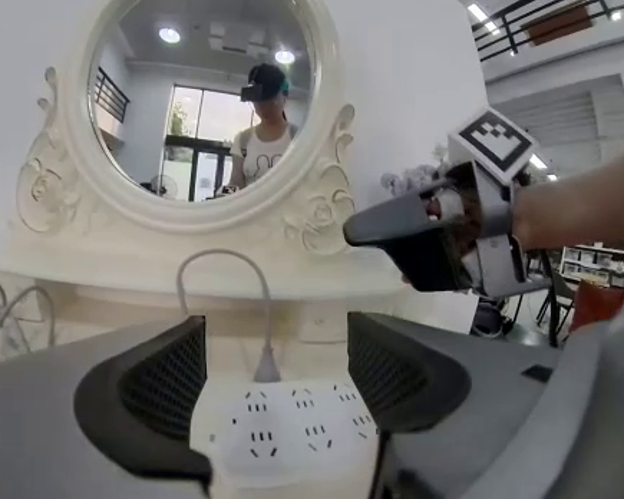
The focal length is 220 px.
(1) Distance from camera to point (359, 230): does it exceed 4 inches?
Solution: Yes.
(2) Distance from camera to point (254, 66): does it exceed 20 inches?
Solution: No.
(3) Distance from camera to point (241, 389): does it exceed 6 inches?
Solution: Yes.
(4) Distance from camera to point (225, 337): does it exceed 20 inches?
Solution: No.
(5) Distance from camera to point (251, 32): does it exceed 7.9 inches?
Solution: Yes.
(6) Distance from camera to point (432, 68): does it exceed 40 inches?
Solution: No.
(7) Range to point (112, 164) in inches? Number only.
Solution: 10
